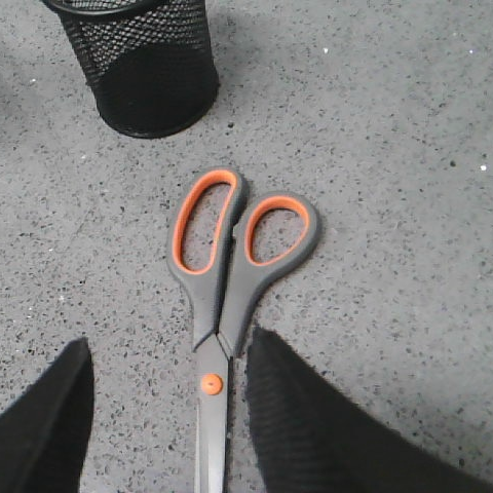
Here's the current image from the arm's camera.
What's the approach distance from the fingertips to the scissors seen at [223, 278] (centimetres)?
About 13.4cm along the axis.

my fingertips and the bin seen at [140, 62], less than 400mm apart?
yep

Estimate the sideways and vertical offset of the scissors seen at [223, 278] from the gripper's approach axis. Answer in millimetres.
Move the gripper 27mm right and 40mm down.

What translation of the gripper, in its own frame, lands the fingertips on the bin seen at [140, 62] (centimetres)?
Move the gripper 1.6cm left, 6.3cm up and 19.1cm forward.

